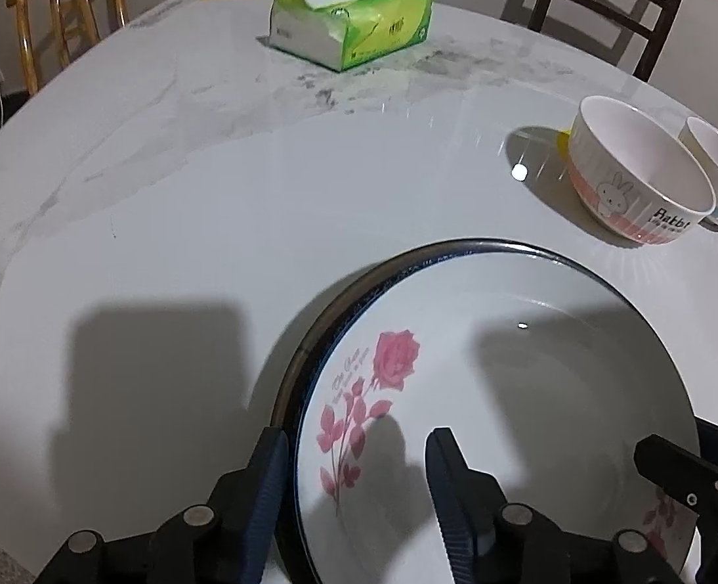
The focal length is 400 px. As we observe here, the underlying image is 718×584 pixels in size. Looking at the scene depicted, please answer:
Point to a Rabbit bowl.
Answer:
(636, 172)

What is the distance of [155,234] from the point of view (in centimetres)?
21.0

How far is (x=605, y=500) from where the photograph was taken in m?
0.14

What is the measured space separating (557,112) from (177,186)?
0.33 metres

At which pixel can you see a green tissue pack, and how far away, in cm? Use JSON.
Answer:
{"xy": [350, 21], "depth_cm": 28.3}

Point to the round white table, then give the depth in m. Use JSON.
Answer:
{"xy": [160, 231], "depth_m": 0.211}

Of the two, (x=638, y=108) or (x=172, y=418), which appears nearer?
(x=172, y=418)

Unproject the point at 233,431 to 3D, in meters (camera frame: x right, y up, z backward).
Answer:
(-0.053, -0.058, -0.157)

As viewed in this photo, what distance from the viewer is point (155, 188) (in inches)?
9.05

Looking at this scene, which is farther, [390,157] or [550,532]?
[390,157]

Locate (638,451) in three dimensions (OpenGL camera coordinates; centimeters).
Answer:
(11.8, -6.3, -12.9)

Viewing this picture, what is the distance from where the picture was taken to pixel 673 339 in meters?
0.20

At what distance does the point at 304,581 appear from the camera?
0.10m

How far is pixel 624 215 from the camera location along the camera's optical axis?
20.4 cm

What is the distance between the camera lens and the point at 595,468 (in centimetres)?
14.7

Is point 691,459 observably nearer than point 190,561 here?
No

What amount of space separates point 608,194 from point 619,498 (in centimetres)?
16.9

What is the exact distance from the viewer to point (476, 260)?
16.1 centimetres

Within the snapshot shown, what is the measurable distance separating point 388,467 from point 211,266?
13.2 cm

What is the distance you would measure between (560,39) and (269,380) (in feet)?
3.93
